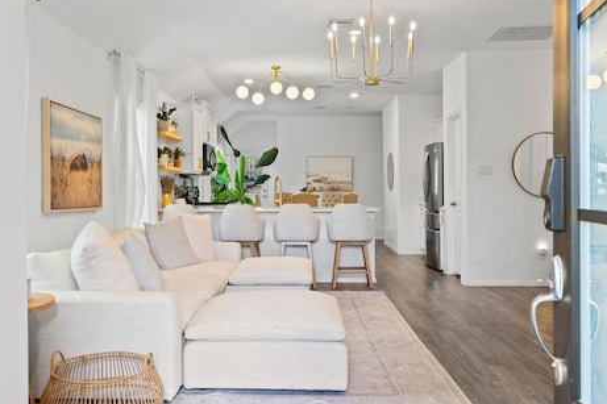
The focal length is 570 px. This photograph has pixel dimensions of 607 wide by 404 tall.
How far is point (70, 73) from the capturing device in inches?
164

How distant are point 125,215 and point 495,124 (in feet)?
13.2

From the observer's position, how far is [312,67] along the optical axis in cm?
699

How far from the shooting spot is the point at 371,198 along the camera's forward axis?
11.5 meters

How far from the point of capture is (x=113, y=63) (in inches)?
195

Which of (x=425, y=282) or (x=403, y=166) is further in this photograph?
(x=403, y=166)

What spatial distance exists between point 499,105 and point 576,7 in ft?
18.5

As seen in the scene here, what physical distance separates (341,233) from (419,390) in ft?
10.3

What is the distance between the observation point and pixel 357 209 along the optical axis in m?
6.09

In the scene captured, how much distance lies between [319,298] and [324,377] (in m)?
0.66

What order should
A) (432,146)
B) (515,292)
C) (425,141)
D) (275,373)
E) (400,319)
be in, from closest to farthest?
1. (275,373)
2. (400,319)
3. (515,292)
4. (432,146)
5. (425,141)

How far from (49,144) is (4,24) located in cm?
193

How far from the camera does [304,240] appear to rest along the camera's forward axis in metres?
6.17

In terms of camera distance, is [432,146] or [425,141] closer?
[432,146]

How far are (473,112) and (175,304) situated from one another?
14.9 ft

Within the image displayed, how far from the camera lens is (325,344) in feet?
9.76

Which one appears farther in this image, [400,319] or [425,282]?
[425,282]

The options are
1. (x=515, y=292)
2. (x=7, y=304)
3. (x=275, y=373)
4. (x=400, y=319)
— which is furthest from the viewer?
(x=515, y=292)

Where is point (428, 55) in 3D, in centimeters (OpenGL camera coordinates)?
(141, 165, -645)

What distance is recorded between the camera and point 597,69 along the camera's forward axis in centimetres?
92

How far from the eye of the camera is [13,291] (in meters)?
2.01

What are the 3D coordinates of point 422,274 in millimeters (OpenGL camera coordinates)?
(1471, -900, -7174)

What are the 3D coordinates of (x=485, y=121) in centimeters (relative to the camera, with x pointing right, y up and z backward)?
(199, 88, -632)
